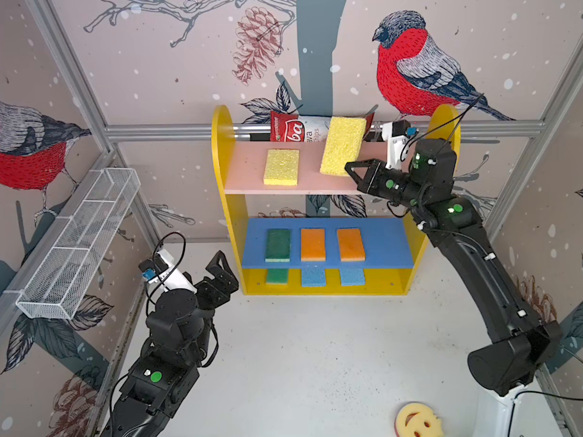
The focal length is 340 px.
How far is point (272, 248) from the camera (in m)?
0.99
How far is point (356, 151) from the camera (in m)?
0.72
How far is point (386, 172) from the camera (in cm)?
65.7
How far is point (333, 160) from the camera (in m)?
0.74
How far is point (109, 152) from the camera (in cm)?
96.7
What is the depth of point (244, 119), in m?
0.96
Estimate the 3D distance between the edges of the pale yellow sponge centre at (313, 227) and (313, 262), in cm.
12.3
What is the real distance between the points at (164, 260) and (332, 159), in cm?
40.4
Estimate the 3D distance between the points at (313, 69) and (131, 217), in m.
0.72
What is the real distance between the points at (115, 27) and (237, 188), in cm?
46.2
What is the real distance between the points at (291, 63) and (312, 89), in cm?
8.3
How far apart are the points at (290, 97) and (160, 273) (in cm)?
61.9
